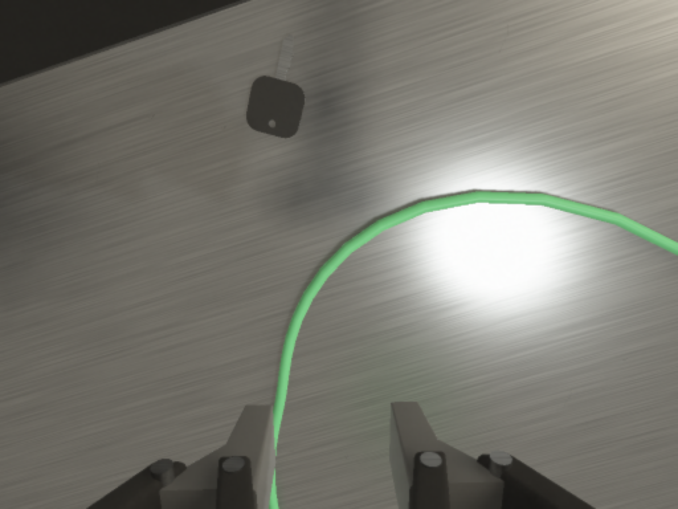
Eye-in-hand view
How far back from the lens is the key at (277, 100)? No need to be exact.
233mm
I want to know how far point (362, 328) is from the camera. No need to be exact.
277mm
Could you estimate how far point (145, 162) is from the camera? No need to be exact.
244mm
What's the distance to point (588, 17) from the camera position? No need to be exact.
228mm
From the camera, how far is point (285, 187)? No need to be exact.
250mm
Which has more distance from the camera: point (393, 296) or point (212, 81)?
point (393, 296)
Measure point (393, 296) to the key at (277, 100), straight line. No need to be exact.
128mm
